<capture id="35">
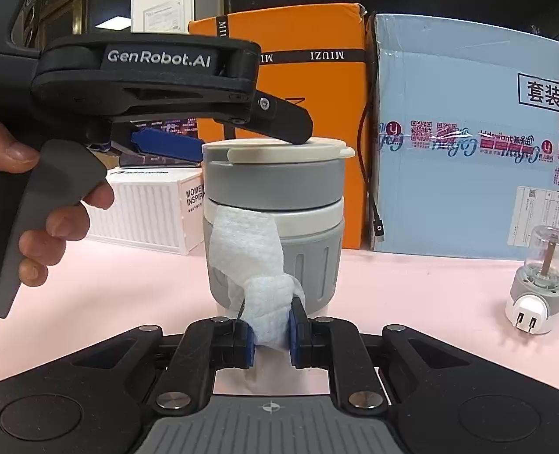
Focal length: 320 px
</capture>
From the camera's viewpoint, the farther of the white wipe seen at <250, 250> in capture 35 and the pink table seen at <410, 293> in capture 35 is the pink table.
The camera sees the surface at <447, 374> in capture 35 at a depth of 6.1 cm.
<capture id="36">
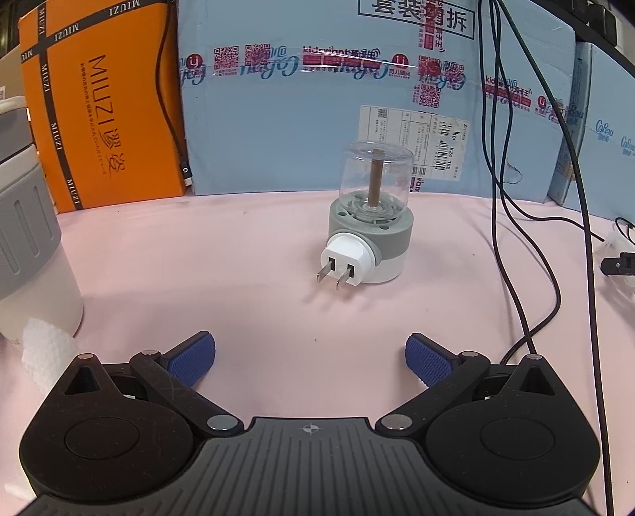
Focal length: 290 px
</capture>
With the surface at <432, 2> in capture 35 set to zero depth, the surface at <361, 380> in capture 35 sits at -278.5 cm.
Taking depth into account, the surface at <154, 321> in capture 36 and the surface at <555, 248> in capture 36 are 38.2 cm apart.
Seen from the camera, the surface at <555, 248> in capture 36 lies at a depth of 24.3 cm.
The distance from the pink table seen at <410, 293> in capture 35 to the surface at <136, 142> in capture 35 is 27.2 cm.
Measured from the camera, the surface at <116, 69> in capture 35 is 8.4 cm away.
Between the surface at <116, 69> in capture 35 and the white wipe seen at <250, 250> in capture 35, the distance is 8.1 cm.
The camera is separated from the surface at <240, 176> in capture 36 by 29.7 cm.
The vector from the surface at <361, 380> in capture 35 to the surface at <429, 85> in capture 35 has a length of 33.9 cm.
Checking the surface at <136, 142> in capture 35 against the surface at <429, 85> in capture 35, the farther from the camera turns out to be the surface at <429, 85> in capture 35.
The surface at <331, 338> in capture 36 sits 16.2 cm from the camera.
